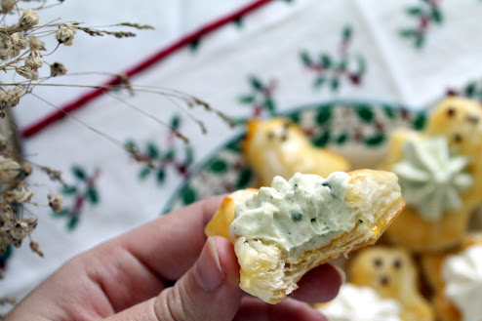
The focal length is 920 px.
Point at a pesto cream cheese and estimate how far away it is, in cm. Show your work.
Location: (297, 212)
Endpoints: (230, 226), (345, 203)
Size in the image = √((345 - 230)² + (226 - 203)²) = 117 px
Physical size ≈ 3.8 cm
Distance = focal length · physical size / size in the image = 920 · 3.8 / 117 = 29.9 cm
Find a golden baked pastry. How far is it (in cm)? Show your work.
Location: (303, 224)
Endpoints: (235, 250), (399, 189)
Size in the image = √((399 - 235)² + (250 - 189)²) = 175 px
Physical size ≈ 5.7 cm
Distance = focal length · physical size / size in the image = 920 · 5.7 / 175 = 30.0 cm
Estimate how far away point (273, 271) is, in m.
0.292
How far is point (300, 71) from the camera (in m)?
0.499
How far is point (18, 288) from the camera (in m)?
0.467
